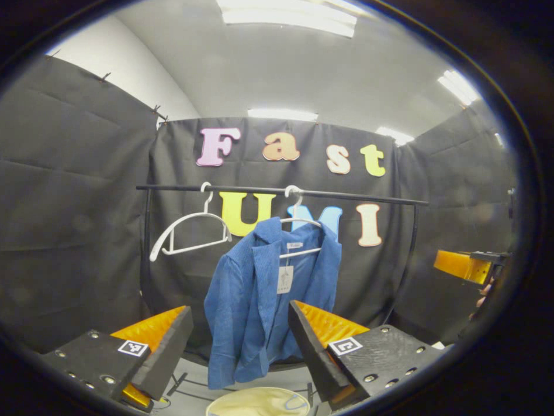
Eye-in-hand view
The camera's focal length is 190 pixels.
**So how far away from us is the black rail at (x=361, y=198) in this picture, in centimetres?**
49.3

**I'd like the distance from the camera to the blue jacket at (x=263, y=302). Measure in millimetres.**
344

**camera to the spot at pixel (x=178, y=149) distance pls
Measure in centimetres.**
115.0

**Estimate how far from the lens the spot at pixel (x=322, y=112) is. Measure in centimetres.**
273.5

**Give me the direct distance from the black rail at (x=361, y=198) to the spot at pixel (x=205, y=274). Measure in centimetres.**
89.7

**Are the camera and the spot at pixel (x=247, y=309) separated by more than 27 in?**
no

